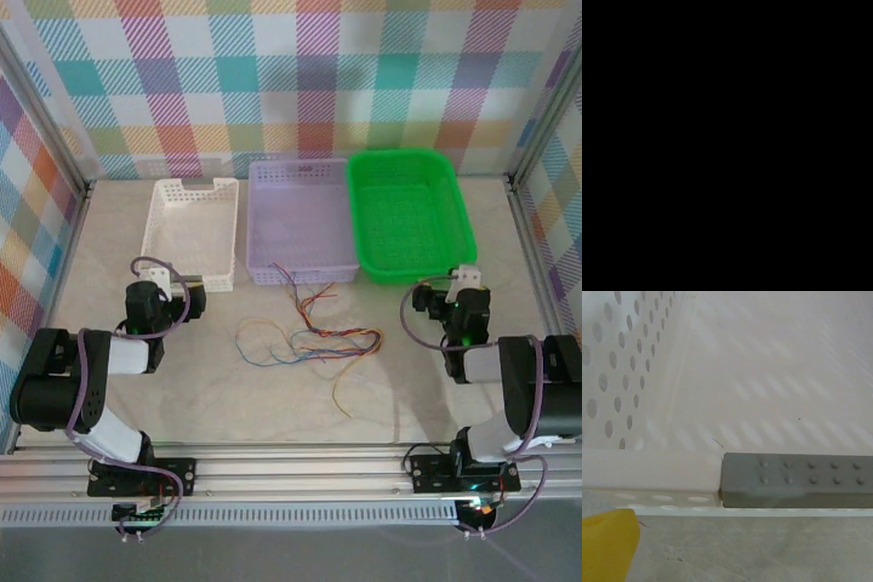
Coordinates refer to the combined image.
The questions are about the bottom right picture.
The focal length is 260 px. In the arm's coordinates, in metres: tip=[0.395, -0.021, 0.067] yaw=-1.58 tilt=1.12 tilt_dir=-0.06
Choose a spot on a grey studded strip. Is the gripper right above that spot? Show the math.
Grey studded strip: at (848, 479)
Where the gripper would land: (767, 522)
Error right in the image ≈ 0.018 m
Error up in the image ≈ 0.001 m
Image right, in the arm's axes = (cos(yaw), sin(yaw)) = (cos(-1.58), sin(-1.58)) = (-0.009, -1.000)
Image up, in the arm's axes = (-sin(yaw), cos(yaw)) = (1.000, -0.009)
Move = error right × image right + error up × image up = 0.018 × (-0.009, -1.000) + 0.001 × (1.000, -0.009) = (0.001, -0.018) m
Target = tip + move = (0.395, -0.021) + (0.001, -0.018) = (0.396, -0.039) m
Distance to move = √(0.001² + (-0.018)²) = 0.018 m
Lined up (within 0.02 m)? 0.018 < 0.02, so yes
